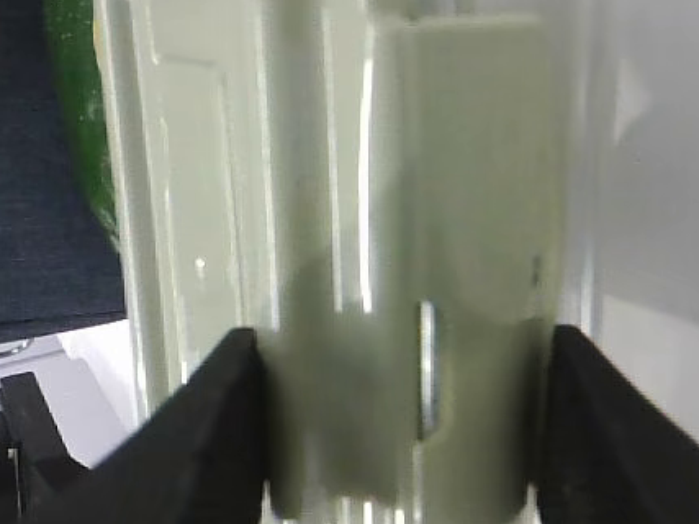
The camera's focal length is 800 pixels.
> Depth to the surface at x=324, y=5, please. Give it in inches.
Approximately 3.7 in.
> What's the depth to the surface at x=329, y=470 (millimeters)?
About 112 mm from the camera.
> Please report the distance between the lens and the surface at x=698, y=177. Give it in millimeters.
The camera is 126 mm from the surface at x=698, y=177.
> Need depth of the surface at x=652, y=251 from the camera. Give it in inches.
That's 5.4 in.
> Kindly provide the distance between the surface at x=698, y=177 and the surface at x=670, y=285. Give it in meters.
Estimated: 0.020 m.
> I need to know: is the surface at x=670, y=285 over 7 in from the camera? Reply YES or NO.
NO
